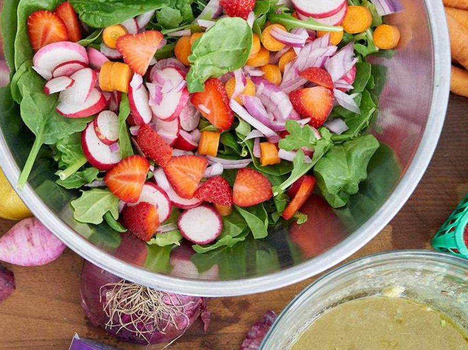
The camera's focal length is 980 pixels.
* **range pixel 174,234 to the red onion at 136,308:** 75 mm
* **camera range to the lemon at 1,196:** 613 mm
* **camera depth of pixel 40,19:** 550 mm
* **the red onion at 136,308 range from camera:** 625 mm
* **depth of pixel 174,234:** 574 mm
* **depth at the sliced radish at 60,54:** 552 mm
* **lens-to-pixel 357,181 distance:** 559 mm
